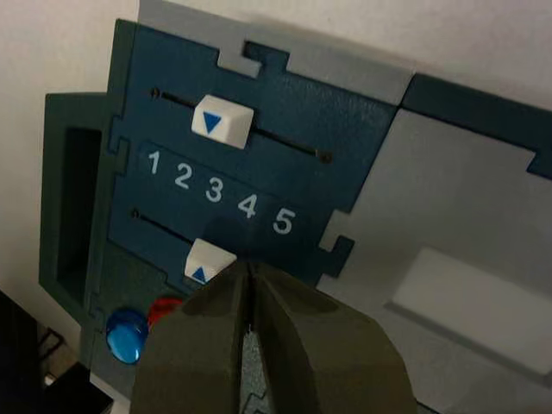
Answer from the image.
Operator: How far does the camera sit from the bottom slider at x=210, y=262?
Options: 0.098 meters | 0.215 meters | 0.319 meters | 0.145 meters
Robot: 0.145 meters
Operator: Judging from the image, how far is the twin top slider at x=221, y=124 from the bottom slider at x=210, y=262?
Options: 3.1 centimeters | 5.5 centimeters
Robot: 5.5 centimeters
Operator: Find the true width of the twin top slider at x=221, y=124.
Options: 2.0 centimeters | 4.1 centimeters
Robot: 2.0 centimeters
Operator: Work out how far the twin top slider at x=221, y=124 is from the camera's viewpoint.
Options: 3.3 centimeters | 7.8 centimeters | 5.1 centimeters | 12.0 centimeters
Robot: 12.0 centimeters
